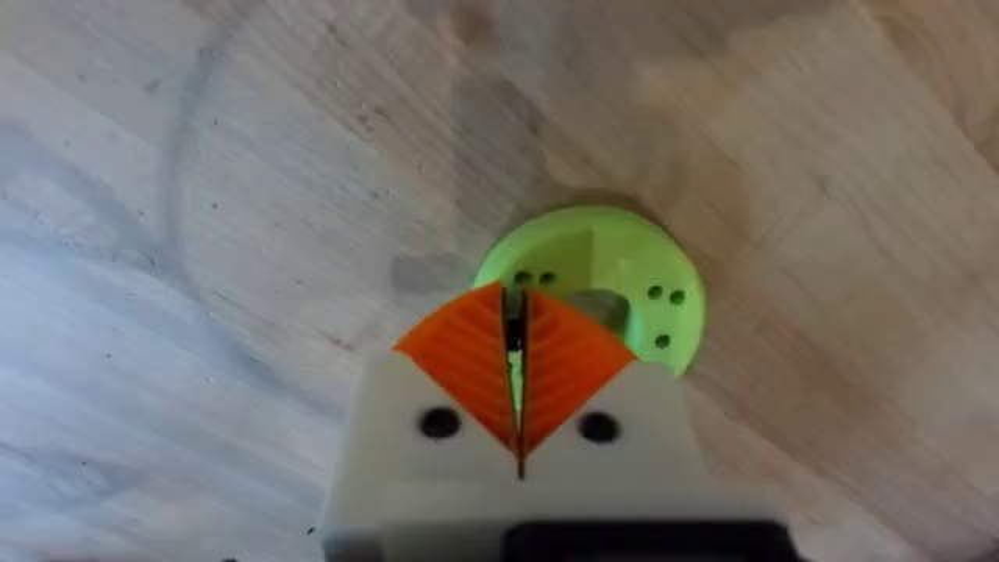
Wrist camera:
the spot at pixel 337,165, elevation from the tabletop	0.000 meters
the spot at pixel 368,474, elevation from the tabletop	0.120 meters
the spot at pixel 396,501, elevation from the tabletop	0.128 meters
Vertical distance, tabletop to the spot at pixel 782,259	0.000 meters
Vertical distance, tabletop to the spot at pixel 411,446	0.113 meters
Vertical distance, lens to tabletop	0.194 meters
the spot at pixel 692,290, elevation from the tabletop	0.039 meters
